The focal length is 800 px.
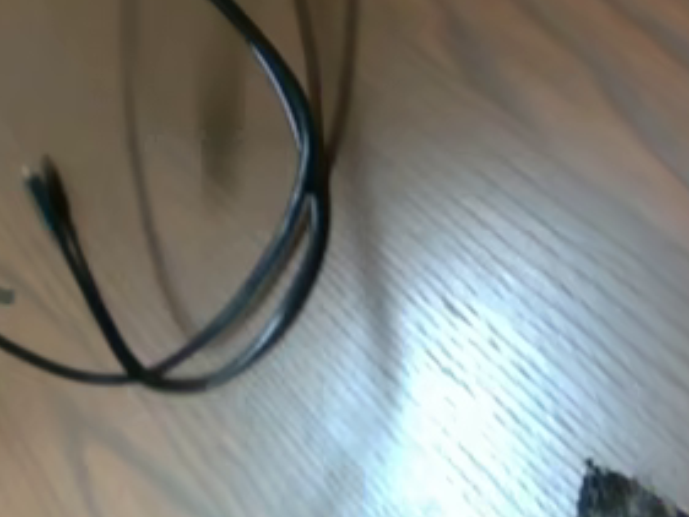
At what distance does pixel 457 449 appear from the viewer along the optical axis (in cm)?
23.4

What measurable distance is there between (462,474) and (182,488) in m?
0.120

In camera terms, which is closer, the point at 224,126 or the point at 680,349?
the point at 680,349

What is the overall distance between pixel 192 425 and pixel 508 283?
137 millimetres

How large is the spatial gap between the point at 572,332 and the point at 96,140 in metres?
0.189

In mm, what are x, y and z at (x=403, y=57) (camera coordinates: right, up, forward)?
(15, 56, 226)

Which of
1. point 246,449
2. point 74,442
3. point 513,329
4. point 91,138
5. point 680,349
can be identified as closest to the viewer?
point 680,349

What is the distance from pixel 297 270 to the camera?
0.256m

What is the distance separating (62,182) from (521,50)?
19.3 cm

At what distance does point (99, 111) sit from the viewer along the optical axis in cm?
29.7

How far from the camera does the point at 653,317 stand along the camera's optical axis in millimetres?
200

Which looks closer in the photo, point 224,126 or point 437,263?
point 437,263

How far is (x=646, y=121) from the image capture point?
0.195 meters

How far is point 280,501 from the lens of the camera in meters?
0.274

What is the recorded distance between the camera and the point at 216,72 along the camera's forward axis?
10.36 inches

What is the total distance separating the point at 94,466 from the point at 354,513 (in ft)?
0.437

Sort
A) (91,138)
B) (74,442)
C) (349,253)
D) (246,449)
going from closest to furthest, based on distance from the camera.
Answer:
(349,253) → (246,449) → (91,138) → (74,442)

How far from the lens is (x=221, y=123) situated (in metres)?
0.265

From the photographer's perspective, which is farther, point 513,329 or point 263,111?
point 263,111

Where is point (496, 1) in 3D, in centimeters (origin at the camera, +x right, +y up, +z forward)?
(3.7, 6.5, 21.0)

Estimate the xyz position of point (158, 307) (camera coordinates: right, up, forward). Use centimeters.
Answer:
(-7.1, -1.9, 29.4)

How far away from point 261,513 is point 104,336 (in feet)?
0.316

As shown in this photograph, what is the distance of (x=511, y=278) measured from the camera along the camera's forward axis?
21.8 centimetres
